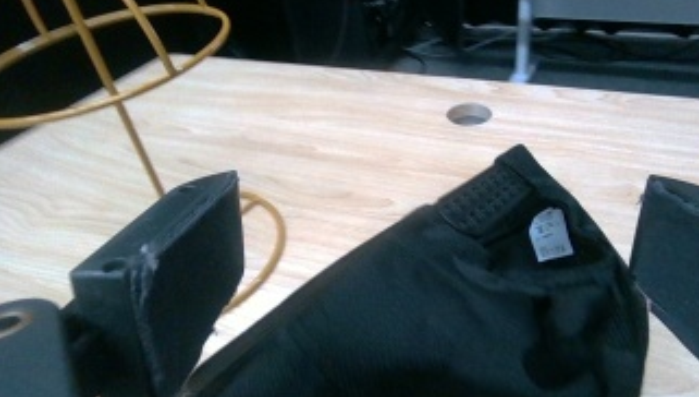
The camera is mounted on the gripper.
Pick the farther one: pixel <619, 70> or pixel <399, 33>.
pixel <399, 33>
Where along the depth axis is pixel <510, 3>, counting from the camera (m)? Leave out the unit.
2.06
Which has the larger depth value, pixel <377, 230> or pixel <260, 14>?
pixel <260, 14>
